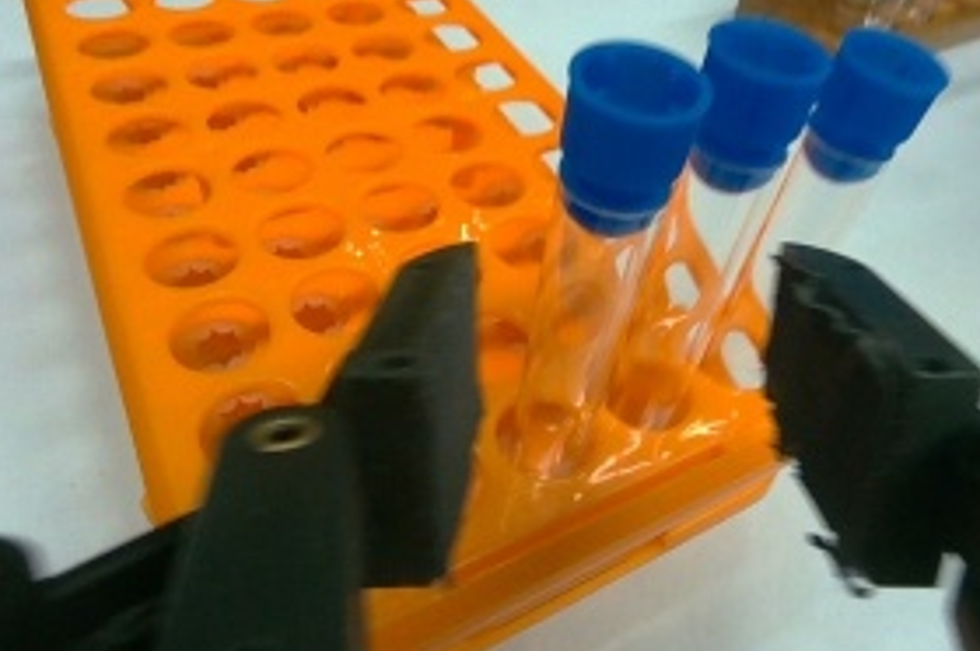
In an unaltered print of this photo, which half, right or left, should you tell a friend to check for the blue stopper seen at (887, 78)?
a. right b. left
a.
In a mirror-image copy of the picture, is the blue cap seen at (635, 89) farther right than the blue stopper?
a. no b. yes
b.
